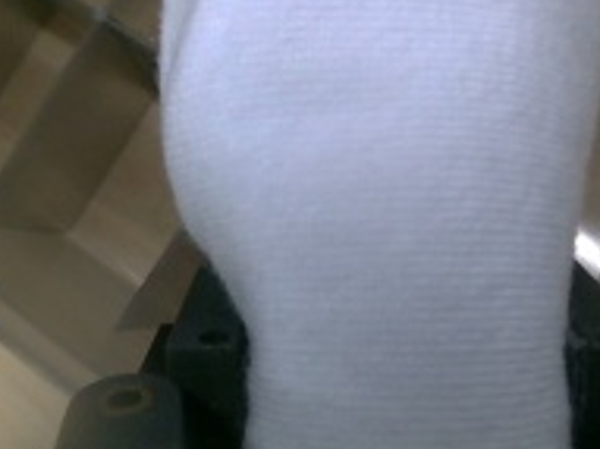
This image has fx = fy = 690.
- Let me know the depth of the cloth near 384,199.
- I'd say 70 mm.
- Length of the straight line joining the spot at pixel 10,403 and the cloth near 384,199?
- About 222 mm.
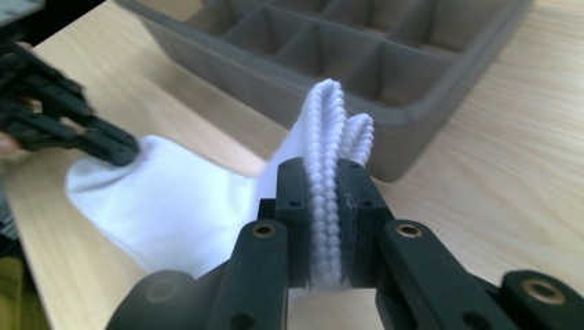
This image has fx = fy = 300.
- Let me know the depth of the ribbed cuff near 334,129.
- I'd say 120 mm.
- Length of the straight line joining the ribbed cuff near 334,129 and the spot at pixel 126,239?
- About 185 mm.
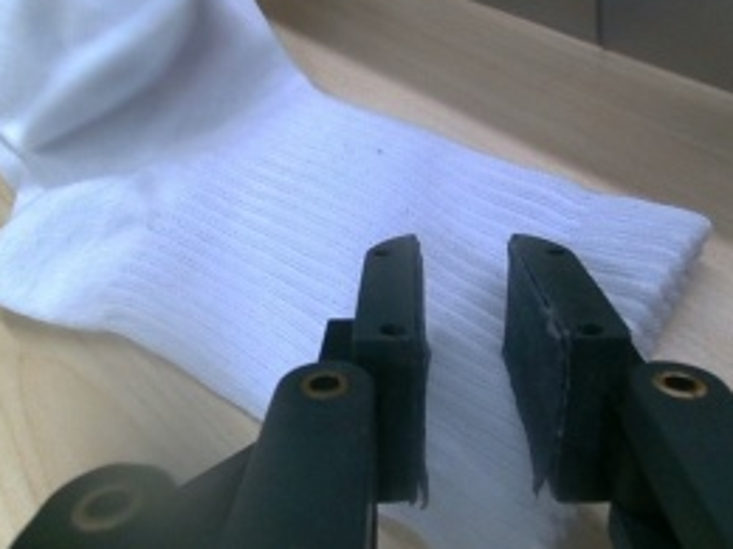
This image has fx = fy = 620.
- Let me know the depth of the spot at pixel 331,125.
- I'd say 137 mm.
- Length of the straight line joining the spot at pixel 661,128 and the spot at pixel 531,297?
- About 69 mm.
